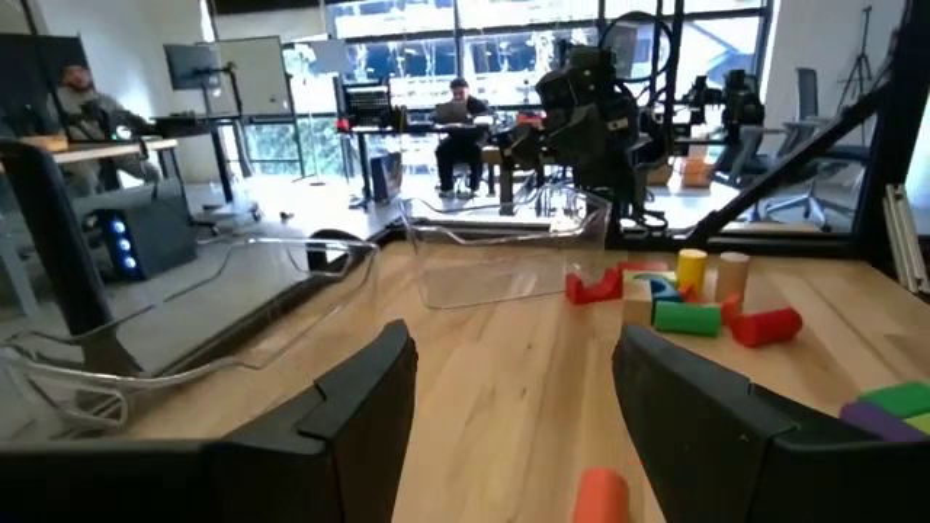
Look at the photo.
Is the red cylinder at 760,329 on the left or right of the gripper as seen in the photo? Tell me briefly.
From what I can see, right.

